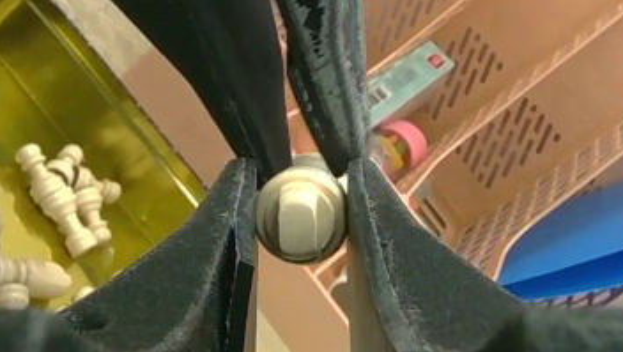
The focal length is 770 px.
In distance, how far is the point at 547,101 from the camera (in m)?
0.667

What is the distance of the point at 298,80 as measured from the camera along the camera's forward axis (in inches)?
5.58

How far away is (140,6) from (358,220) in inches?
2.42

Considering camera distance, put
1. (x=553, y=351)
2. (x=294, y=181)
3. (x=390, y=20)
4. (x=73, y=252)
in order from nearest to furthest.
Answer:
(x=553, y=351)
(x=294, y=181)
(x=73, y=252)
(x=390, y=20)

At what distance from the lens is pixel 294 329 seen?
454 mm

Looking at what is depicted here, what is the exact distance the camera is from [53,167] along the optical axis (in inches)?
14.65

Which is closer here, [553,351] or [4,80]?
[553,351]

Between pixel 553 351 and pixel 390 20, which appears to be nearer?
pixel 553 351

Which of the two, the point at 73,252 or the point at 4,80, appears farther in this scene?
the point at 4,80

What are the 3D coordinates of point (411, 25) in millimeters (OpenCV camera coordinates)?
(91, -138, 693)

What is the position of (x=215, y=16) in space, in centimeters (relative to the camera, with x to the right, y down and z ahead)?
(-1.8, -3.0, 14.3)

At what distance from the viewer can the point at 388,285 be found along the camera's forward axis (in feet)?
0.286

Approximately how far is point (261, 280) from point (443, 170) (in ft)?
1.027

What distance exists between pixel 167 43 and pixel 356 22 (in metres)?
0.036

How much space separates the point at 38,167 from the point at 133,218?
60 mm

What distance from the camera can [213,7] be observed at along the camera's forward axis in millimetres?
142

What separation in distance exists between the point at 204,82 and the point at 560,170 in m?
0.548

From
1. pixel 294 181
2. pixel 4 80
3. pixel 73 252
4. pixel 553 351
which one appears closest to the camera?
pixel 553 351

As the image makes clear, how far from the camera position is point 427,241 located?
103 mm

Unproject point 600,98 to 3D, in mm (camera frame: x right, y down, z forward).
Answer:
(245, -67, 648)

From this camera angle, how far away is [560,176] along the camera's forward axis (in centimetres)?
62.9

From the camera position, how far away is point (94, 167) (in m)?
0.403

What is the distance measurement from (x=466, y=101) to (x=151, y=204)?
0.372 metres
